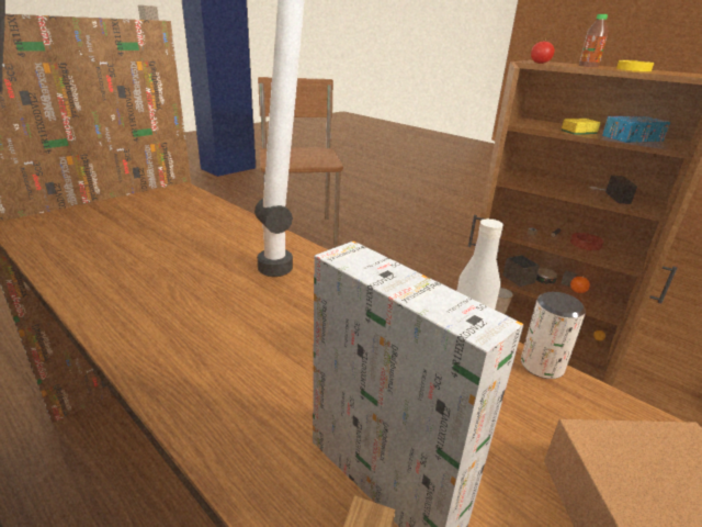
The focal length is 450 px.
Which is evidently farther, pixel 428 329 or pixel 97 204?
pixel 97 204

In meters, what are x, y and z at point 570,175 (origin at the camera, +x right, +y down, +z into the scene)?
(0.852, -0.342, 1.742)

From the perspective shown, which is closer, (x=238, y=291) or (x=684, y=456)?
(x=684, y=456)

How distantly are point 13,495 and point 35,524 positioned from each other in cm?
12.5

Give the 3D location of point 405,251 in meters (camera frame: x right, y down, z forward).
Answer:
(0.309, -0.066, 2.563)

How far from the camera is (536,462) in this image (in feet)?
1.829

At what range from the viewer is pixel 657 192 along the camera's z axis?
160.2 cm

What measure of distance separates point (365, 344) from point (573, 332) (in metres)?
0.381

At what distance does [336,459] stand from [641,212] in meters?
1.400

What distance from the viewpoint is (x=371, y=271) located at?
1.374 feet

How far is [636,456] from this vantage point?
1.583 ft

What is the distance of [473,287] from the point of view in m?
0.652

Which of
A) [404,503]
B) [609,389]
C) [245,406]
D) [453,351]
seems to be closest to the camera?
[453,351]

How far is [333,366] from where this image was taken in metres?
0.477

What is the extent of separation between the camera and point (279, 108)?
797 millimetres

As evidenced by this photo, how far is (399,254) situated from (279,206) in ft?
5.643

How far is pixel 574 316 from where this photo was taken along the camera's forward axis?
63.5 centimetres
